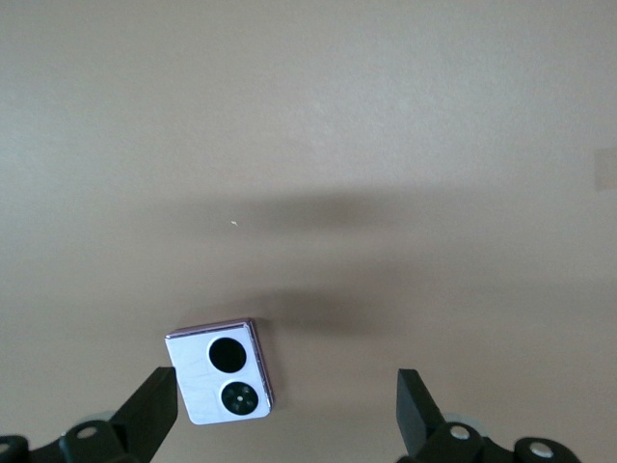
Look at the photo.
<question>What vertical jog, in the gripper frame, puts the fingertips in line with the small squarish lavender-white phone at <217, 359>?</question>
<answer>down 5.1 cm</answer>
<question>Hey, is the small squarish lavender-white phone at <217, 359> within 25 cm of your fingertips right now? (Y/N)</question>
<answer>Y</answer>
